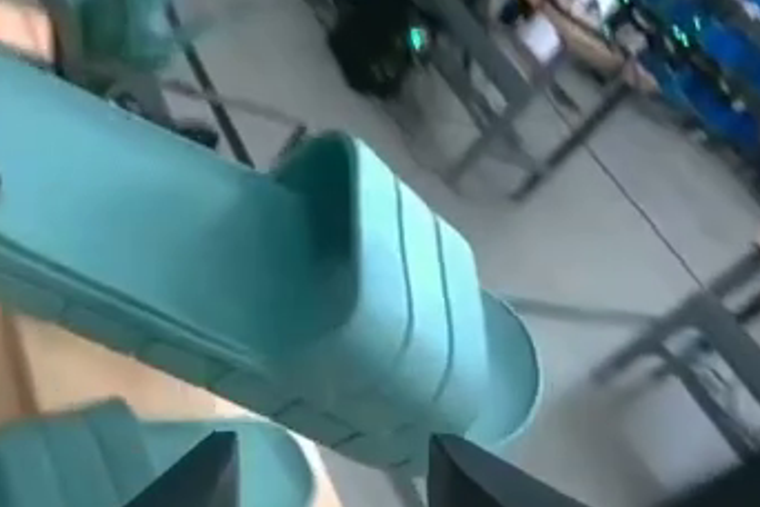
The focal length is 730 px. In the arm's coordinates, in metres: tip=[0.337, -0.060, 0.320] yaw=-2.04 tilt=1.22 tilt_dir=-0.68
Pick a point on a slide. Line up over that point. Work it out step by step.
Slide: pixel (278, 283)
Where the gripper would land: below the picture
Error right in the picture ≈ 0.018 m
Error up in the picture ≈ 0.110 m
Picture right, in the arm's axes = (cos(yaw), sin(yaw)) = (cos(-2.04), sin(-2.04)) = (-0.452, -0.892)
Picture up, in the arm's axes = (-sin(yaw), cos(yaw)) = (0.892, -0.452)
Move = error right × picture right + error up × picture up = 0.018 × (-0.452, -0.892) + 0.110 × (0.892, -0.452) = (0.090, -0.066) m
New position = tip + move = (0.337, -0.060) + (0.090, -0.066) = (0.427, -0.126) m
Length of the move = √(0.090² + (-0.066)²) = 0.112 m
Lined up to begin with (within 0.02 m)? 0.112 ≥ 0.02, so no
